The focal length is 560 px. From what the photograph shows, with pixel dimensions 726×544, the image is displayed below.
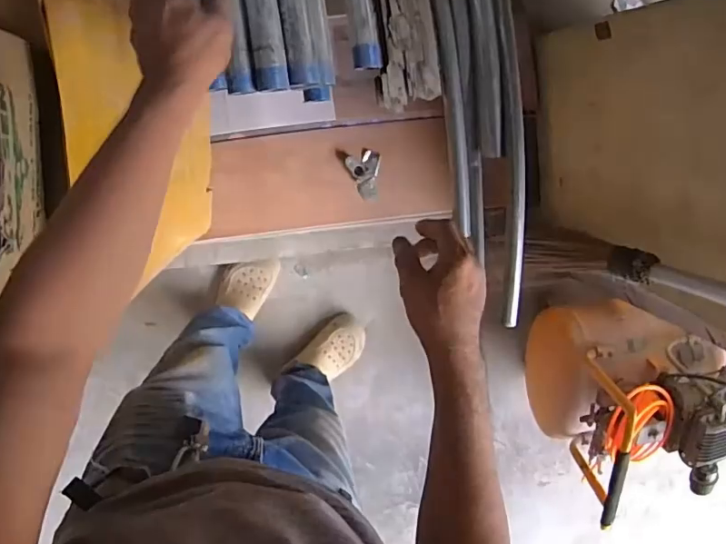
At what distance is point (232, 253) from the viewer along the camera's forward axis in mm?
1195

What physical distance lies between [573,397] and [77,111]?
112.8 centimetres

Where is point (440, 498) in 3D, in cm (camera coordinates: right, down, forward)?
(8.0, 19.9, 47.4)

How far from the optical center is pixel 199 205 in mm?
1005

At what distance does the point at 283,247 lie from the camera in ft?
3.897

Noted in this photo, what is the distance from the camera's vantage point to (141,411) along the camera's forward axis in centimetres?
63.0

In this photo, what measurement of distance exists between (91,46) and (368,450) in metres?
1.302

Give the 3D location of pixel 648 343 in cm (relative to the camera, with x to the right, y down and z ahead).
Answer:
(67.3, 15.5, 116.3)

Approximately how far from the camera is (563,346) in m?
1.226

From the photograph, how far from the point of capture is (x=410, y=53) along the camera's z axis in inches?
24.98

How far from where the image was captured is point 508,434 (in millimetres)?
1611

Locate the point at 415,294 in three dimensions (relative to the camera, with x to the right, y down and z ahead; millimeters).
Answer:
(50, 21, 527)

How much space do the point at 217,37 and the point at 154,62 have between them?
0.192ft

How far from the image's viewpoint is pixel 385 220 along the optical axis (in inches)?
47.02

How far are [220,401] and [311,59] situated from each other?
47.4 cm

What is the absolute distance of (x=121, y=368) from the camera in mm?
1335
